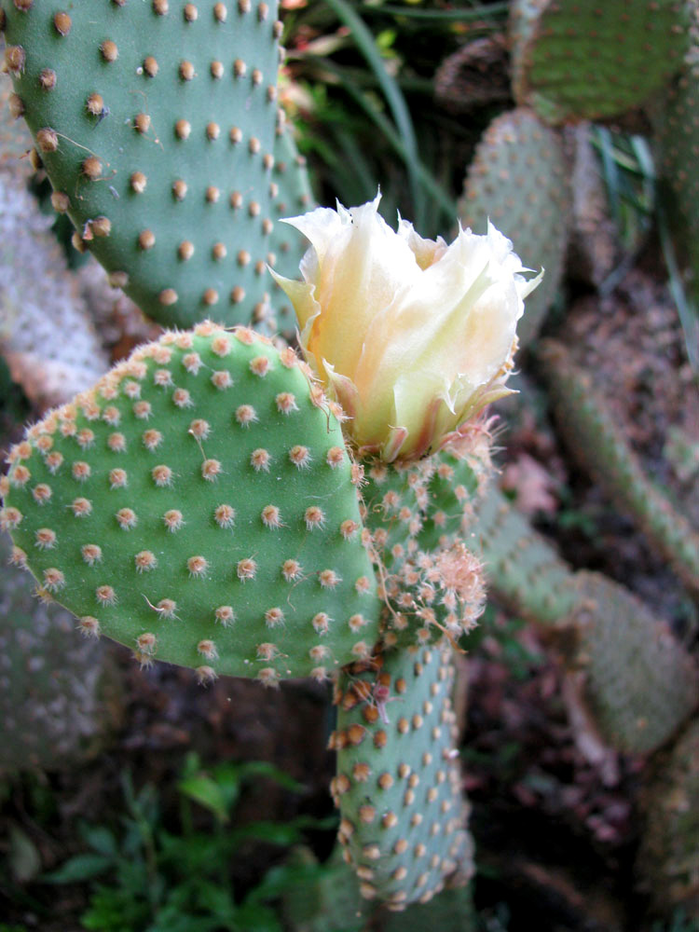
From the cactus flower at (405, 324) to the upright cactus segment at (400, 777) it is one hundred thirty millimetres.
To grasp the upright cactus segment at (400, 777), the gripper must open about thirty-six millimetres.
To fit around the cactus flower at (405, 324), the fingers should spread sixty-one millimetres.
